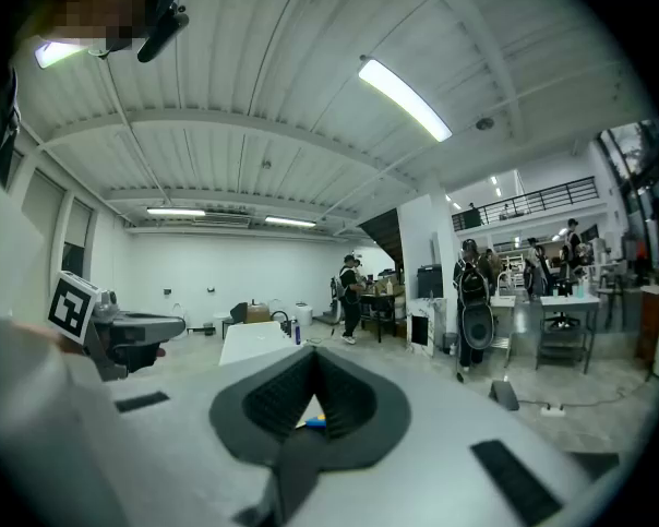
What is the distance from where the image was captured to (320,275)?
500.1cm

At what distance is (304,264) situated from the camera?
479.1 centimetres

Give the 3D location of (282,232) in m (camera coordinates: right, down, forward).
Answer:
(-1.252, -0.817, 4.224)

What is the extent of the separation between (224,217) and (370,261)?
4728mm

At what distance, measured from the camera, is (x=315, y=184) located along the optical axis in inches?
107.64

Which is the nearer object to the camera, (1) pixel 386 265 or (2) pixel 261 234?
(2) pixel 261 234

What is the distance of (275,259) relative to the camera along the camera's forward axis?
435.9 cm

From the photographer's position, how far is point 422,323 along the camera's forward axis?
2119 mm

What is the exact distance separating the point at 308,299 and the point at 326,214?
250.0 cm

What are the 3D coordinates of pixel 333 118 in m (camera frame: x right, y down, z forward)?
(0.063, -1.556, 1.448)

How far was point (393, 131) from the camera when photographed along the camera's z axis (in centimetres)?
162.6

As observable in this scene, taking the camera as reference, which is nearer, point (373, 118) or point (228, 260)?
point (373, 118)

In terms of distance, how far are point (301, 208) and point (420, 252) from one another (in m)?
2.706

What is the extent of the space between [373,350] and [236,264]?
3.639 metres

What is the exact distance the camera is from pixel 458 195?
5.384 meters

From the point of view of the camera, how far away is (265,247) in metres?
4.248

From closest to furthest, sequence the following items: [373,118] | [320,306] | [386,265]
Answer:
[373,118] → [320,306] → [386,265]

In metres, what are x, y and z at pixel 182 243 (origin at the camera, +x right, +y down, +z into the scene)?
(-3.553, -0.508, 3.154)

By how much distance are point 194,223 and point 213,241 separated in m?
0.709

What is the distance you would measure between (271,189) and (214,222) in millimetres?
1482

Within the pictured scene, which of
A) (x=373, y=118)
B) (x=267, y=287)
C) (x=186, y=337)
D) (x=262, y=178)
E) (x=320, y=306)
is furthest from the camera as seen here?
(x=320, y=306)

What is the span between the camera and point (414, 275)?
3.141 m

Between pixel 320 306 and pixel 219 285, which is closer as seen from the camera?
pixel 219 285
